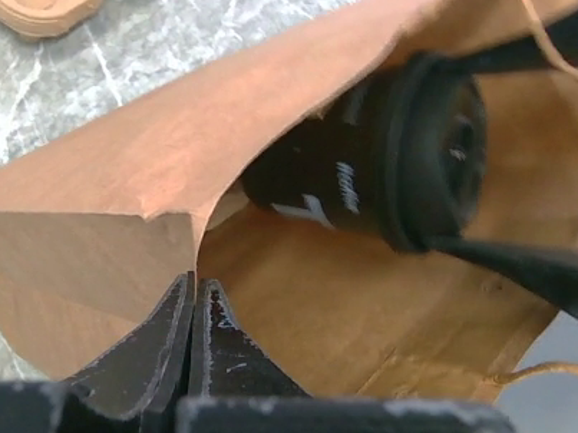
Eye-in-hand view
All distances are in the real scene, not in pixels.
The straight-line distance between the point at [354, 105] and the point at [418, 146] is 32 mm.
The straight-line distance between the point at [518, 306] and the point at [121, 101] is 370 mm.
The straight-line distance between the point at [101, 40] and the point at [205, 15] is 123 mm.
Along the optical axis, the point at [518, 306] lies beyond the point at [354, 105] by 39 mm.
Along the optical axis, the point at [121, 101] is offset behind the point at [418, 146] by 271 mm.
The depth at the point at [101, 40] is 509 mm.
The camera is separated from the point at [205, 15] by 582 mm.
Measured from the camera, the point at [418, 225] is 238 mm away.
